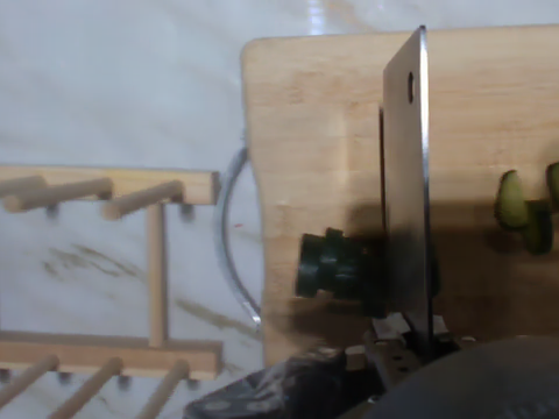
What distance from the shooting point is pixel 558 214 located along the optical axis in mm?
304

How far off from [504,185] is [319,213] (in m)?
0.109

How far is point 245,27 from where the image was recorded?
1.072 feet

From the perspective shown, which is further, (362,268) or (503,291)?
(503,291)

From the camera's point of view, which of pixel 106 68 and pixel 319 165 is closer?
pixel 319 165

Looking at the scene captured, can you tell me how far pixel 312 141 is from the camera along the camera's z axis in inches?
12.35

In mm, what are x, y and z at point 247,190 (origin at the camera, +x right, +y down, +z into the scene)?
(-20, -12, 339)

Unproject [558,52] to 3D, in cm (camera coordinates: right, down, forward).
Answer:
(15.8, -8.9, 29.2)

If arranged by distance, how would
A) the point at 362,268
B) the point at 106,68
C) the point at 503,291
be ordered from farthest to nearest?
the point at 106,68, the point at 503,291, the point at 362,268

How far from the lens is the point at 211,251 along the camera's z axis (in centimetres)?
34.8

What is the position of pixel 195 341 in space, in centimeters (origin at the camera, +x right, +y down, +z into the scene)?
(-5.6, 8.8, 35.7)

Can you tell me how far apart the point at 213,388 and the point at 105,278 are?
0.103 metres

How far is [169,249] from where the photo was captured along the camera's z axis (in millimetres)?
350

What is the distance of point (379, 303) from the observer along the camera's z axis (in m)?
0.290

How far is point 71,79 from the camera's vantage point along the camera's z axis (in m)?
0.342

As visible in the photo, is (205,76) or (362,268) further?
(205,76)

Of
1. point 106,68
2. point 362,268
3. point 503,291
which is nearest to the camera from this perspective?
point 362,268

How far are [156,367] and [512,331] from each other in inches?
8.80

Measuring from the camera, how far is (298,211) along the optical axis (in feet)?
1.052

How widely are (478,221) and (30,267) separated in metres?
0.289

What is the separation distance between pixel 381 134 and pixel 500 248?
0.327 ft

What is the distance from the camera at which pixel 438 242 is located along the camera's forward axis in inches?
12.36
